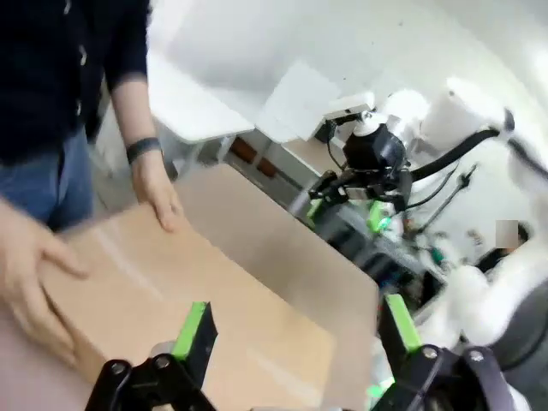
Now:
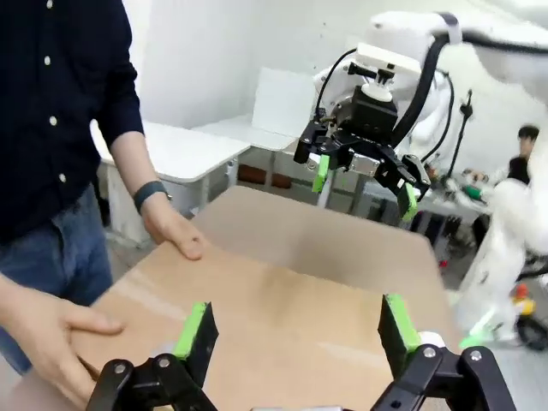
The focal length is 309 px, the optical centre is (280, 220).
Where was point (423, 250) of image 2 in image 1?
[370, 295]
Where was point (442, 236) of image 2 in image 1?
[392, 283]
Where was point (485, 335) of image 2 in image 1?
hidden
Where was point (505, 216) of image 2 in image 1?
[455, 297]
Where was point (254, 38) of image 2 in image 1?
[302, 28]
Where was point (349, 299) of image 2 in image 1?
[292, 321]
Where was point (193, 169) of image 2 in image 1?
[194, 133]
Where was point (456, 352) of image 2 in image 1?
[363, 398]
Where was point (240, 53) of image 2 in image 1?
[282, 36]
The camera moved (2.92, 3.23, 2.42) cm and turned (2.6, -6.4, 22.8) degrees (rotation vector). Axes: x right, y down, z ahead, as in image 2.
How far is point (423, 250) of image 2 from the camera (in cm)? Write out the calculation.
Match in image 1: (370, 295)
Lens distortion: too large to triangulate
Estimated depth ≈ 74.2 cm
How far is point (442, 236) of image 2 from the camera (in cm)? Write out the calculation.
Match in image 1: (392, 283)
Lens distortion: too large to triangulate
Estimated depth ≈ 177.0 cm
